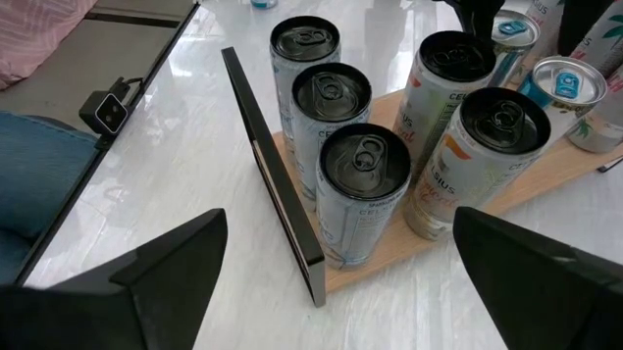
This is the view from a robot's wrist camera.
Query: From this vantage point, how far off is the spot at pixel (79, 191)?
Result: 16.4 inches
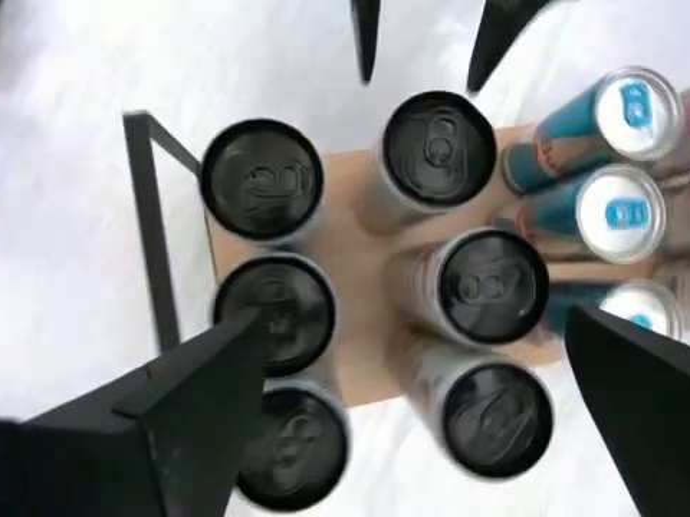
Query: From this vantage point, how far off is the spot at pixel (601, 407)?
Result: 3.6 inches
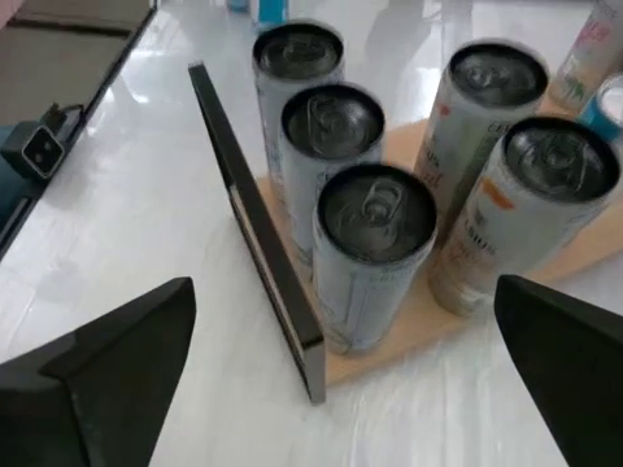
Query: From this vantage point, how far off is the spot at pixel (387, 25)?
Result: 23.2 inches
